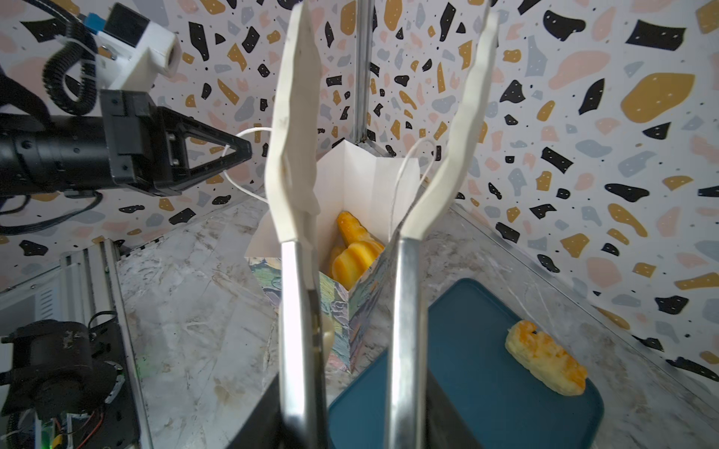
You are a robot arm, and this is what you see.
Looking through the camera, point column 445, row 408 is about 6.8 centimeters away.
Relative to the camera, point column 432, row 367 sits at a depth of 42.1 centimeters.
The actual distance between point column 500, row 173 and point column 594, row 322 is close to 32.0 centimeters.
Measured from the camera, point column 346, row 40 is 66.1 centimeters away.
